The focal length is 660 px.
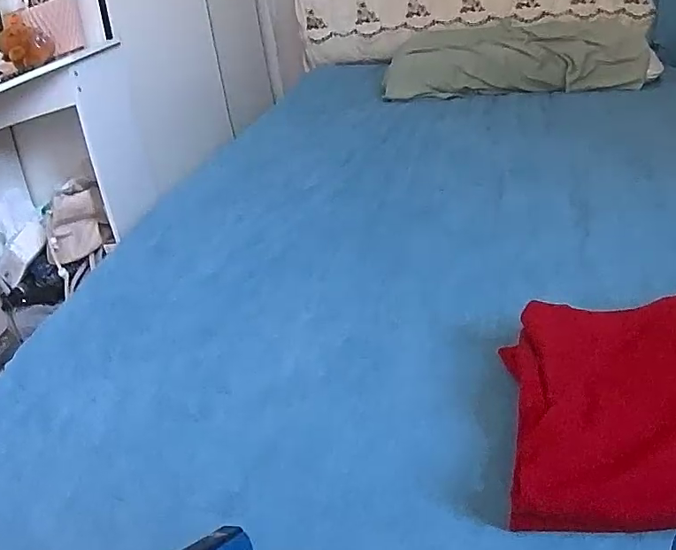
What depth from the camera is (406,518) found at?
1.342 feet

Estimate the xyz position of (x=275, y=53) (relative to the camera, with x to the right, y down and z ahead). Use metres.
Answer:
(-0.213, -0.692, 1.973)

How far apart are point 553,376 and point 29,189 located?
1.214 m

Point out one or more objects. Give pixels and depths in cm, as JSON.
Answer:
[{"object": "red garment", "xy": [656, 413], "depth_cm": 42.3}, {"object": "bed", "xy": [337, 262], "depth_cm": 78.5}]

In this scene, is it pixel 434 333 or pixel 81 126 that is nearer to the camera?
pixel 434 333

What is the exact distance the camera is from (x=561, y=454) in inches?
15.98

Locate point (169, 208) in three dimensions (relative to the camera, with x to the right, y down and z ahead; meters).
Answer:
(-0.277, -0.113, 1.049)

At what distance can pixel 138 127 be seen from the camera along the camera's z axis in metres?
1.281

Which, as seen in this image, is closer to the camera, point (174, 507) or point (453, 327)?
point (174, 507)

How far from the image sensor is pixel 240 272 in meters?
0.811

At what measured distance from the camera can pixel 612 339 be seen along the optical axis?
510 millimetres

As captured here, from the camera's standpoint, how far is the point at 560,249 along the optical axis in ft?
2.397

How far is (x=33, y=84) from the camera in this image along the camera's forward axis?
1.102 m

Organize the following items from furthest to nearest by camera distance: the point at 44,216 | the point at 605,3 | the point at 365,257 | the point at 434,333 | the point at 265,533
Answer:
the point at 605,3 → the point at 44,216 → the point at 365,257 → the point at 434,333 → the point at 265,533

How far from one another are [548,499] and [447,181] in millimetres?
668

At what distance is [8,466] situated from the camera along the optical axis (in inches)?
20.82

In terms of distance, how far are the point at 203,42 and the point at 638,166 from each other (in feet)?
3.588

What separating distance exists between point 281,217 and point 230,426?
18.30 inches
